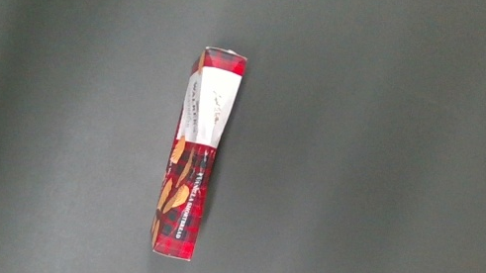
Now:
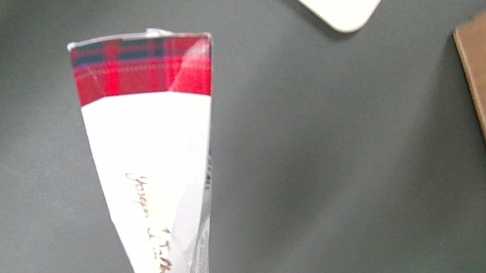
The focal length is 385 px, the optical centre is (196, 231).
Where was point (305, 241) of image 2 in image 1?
[422, 129]
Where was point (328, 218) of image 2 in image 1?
[442, 94]
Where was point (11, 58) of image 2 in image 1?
[56, 5]
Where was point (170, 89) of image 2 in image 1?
moved
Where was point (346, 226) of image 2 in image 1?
[466, 97]
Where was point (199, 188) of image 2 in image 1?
moved
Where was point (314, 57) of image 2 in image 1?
out of view
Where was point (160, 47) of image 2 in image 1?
moved
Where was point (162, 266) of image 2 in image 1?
moved
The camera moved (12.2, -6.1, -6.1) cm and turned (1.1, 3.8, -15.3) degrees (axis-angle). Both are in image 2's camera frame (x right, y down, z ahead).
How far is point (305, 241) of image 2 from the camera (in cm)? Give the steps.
In image 1: (422, 129)
Lens distortion: small
With the camera's turn undone = (422, 129) rotated by (-1.1, -3.8, 15.3) degrees = (405, 198)
Shift in x = 405 - 305 = 100 px
Pixels from centre = 405 - 196 = 209 px
Depth = (focal length * move right - pixels from centre * move ahead) / shift = (385 * 12.2 - 209 * (-6.1)) / 100 = (4697 - (-1274.9)) / 100 = 5971.9 / 100 = 59.7 cm
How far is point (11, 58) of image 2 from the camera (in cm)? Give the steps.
In image 1: (56, 5)
Lens distortion: small
With the camera's turn undone = (56, 5) rotated by (-1.1, -3.8, 15.3) degrees = (94, -22)
Shift in x = 94 - 11 = 83 px
Pixels from centre = 94 - 196 = -102 px
Depth = (focal length * move right - pixels from centre * move ahead) / shift = (385 * 12.2 - (-102) * (-6.1)) / 83 = (4697 - 622.2) / 83 = 4074.8 / 83 = 49.1 cm
